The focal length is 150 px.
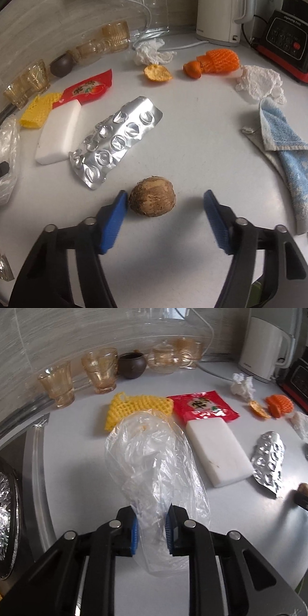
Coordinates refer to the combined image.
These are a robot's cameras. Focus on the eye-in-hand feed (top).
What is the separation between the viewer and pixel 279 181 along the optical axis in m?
0.11

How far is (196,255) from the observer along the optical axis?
0.313ft

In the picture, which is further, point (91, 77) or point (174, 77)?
point (91, 77)

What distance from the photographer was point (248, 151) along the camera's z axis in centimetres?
13.5

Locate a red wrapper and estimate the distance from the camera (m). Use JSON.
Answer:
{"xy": [87, 87], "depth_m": 0.228}

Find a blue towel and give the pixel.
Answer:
(295, 166)

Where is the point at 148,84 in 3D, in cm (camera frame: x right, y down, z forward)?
(-1.0, -11.1, 21.5)

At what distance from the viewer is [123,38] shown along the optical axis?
0.31 metres

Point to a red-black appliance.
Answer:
(294, 44)

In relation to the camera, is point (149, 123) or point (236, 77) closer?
point (149, 123)

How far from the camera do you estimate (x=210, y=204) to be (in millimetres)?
95

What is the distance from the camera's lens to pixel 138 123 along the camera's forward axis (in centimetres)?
15.8

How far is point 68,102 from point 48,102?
0.260 ft

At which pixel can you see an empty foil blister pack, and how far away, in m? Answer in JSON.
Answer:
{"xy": [116, 140], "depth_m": 0.149}

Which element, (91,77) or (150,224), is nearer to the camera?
(150,224)

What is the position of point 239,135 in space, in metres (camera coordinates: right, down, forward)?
(0.097, -0.022, 0.146)

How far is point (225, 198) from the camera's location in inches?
4.56

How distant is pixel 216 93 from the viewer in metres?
0.19

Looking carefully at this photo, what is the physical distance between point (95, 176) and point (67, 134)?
0.08 metres

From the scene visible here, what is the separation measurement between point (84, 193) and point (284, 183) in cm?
21.6

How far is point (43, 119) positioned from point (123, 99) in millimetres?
166
